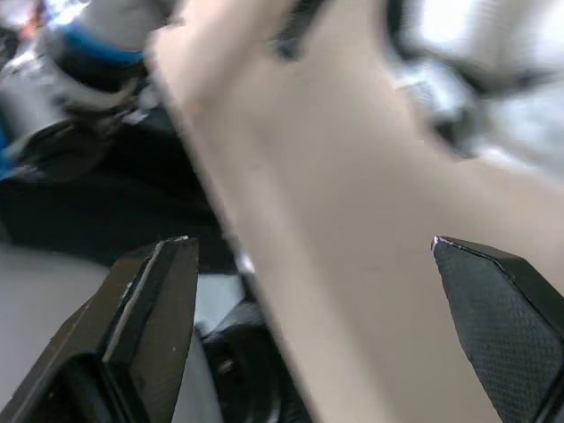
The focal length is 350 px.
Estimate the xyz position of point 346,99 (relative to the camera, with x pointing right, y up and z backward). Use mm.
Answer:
(31, 54, -169)

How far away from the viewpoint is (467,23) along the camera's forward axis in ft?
0.417

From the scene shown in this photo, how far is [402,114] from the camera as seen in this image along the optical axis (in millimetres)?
145

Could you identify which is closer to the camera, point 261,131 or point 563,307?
point 563,307

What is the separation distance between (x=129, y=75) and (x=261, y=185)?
118 millimetres

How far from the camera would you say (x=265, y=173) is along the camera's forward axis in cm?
20.9

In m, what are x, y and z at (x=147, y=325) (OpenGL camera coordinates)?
(-0.024, -0.021, -0.062)

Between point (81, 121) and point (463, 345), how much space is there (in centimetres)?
25.7

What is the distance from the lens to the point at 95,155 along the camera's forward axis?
25.7 centimetres

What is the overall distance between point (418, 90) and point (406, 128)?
16mm

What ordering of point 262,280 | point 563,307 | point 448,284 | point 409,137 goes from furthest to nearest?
1. point 262,280
2. point 409,137
3. point 448,284
4. point 563,307

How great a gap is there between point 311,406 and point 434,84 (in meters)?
0.152

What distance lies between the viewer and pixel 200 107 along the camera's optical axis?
0.907ft

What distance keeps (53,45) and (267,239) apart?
6.71 inches

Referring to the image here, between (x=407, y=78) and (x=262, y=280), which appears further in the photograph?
(x=262, y=280)

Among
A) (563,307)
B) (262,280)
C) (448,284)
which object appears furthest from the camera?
(262,280)

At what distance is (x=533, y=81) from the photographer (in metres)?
0.111

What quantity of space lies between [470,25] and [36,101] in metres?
0.250

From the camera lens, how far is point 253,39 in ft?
0.760

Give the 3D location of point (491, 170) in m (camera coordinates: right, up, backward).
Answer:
(0.072, 0.014, -0.118)

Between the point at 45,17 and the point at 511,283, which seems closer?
the point at 511,283

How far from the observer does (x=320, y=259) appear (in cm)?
17.0

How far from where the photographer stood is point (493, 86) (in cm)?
11.9
